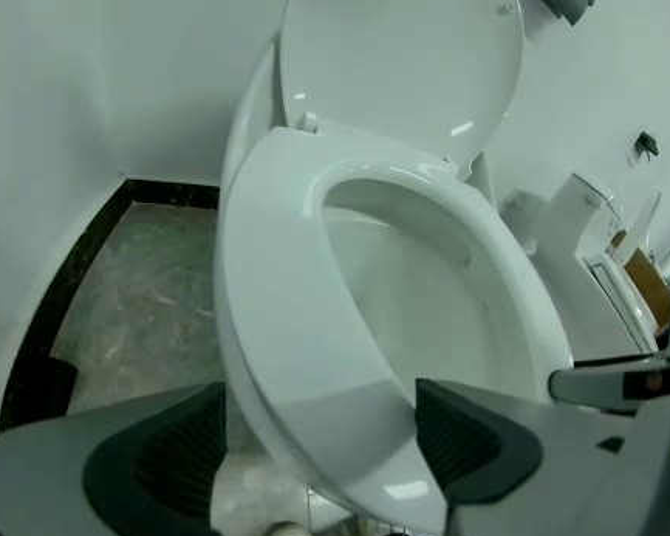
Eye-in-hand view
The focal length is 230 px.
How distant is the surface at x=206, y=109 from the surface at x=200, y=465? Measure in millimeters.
around 746 mm
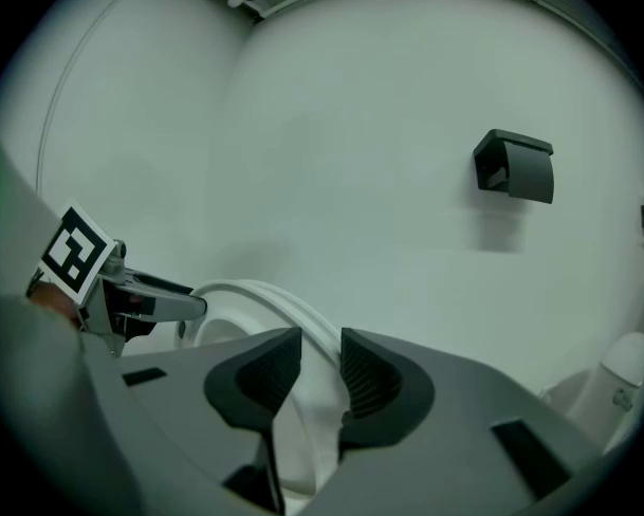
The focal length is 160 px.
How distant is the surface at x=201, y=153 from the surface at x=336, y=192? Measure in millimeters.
around 793 mm
